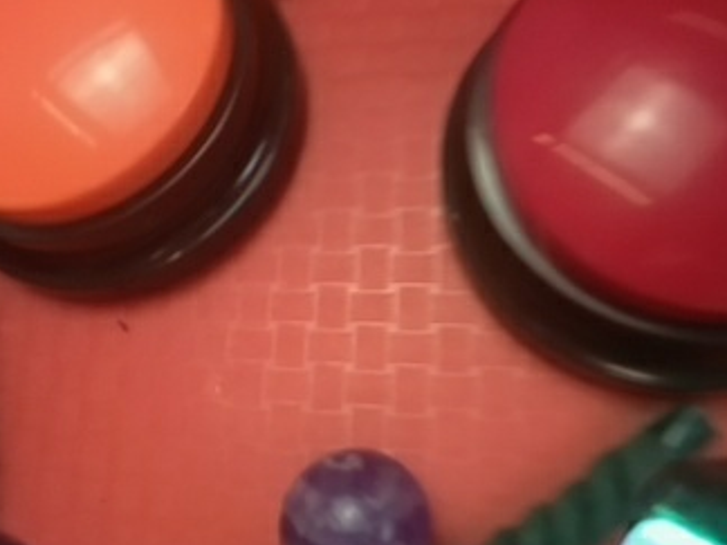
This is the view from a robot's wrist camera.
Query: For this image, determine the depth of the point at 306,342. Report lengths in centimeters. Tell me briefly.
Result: In this image, the depth of the point at 306,342 is roughly 15.1 cm.
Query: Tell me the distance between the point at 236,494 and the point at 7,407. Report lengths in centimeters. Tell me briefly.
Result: The distance of the point at 236,494 from the point at 7,407 is about 5.6 cm.
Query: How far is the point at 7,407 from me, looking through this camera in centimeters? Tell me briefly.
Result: The distance from the camera to the point at 7,407 is 15.6 cm.
